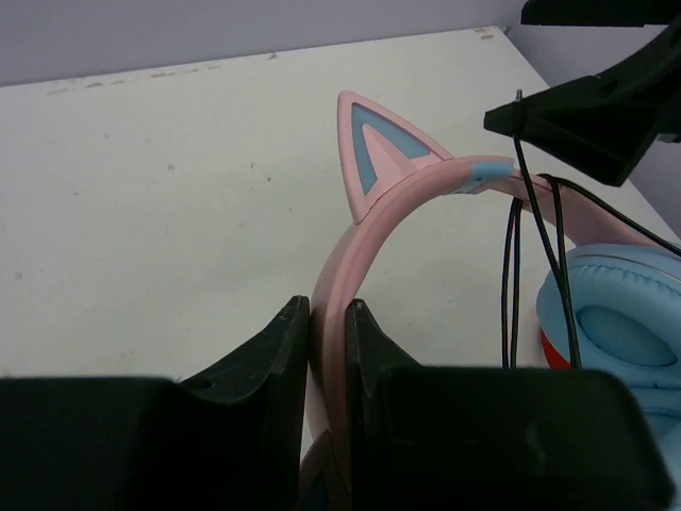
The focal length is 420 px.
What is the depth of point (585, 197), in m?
0.194
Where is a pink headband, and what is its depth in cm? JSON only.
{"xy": [408, 181], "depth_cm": 15.1}
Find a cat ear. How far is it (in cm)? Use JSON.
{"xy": [381, 148], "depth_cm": 15.4}
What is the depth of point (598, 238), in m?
0.204
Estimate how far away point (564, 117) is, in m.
0.198
